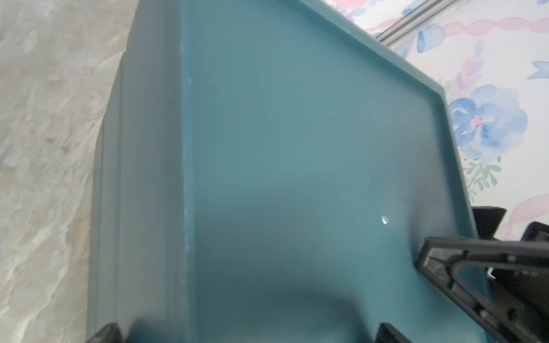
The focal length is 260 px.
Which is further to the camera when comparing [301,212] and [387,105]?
[387,105]

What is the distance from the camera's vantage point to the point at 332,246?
0.354 ft

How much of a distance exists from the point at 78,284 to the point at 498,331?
278mm

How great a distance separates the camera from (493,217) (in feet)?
0.692

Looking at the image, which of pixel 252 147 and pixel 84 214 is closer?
pixel 252 147

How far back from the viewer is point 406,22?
712 mm

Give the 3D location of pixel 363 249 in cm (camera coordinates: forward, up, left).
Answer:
(11.8, -3.2, -3.8)

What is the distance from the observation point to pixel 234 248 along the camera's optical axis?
0.084m

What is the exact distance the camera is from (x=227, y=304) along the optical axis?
78 millimetres

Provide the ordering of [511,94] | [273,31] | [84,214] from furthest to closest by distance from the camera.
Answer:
1. [511,94]
2. [84,214]
3. [273,31]

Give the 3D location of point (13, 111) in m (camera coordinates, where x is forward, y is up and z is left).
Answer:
(0.205, 0.048, 0.222)

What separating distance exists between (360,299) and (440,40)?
2.494 feet

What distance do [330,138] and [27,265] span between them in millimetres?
245

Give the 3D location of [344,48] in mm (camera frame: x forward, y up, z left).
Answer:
(147, 61, -36)

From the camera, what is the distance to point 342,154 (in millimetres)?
126

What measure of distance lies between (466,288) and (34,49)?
35.9cm

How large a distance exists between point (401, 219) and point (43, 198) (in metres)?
0.268

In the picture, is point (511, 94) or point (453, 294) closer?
point (453, 294)

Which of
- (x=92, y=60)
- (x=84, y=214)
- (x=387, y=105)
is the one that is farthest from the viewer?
(x=92, y=60)

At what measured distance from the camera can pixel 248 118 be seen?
9.9 cm

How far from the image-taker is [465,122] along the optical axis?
2.152 feet

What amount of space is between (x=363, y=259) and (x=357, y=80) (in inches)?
3.45

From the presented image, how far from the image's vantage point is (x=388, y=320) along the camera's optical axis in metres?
0.115
